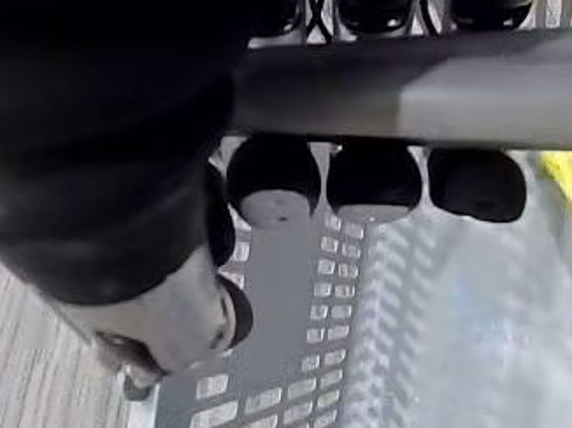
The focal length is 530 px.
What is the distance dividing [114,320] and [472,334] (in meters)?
0.288

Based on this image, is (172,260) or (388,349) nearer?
(172,260)

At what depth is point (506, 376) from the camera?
1.028 ft

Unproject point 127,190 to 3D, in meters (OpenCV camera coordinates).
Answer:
(-0.019, -0.003, 0.061)

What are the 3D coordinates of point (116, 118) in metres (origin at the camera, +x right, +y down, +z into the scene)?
(-0.018, -0.010, 0.055)

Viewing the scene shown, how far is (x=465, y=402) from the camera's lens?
1.044 ft

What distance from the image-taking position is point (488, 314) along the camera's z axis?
0.325 metres

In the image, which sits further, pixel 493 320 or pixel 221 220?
pixel 493 320

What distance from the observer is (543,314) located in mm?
311

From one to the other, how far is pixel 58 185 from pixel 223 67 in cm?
2.3

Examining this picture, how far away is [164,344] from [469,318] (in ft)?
0.907

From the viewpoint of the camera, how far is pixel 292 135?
10.3 centimetres

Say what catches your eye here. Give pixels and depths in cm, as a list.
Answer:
- handle (560, 86): 7.8 cm

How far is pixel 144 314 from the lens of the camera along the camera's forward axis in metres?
0.082

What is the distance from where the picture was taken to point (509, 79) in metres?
0.080

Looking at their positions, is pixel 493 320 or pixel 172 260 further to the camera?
pixel 493 320

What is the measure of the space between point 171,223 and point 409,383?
0.973 ft

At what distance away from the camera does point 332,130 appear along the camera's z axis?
97 millimetres
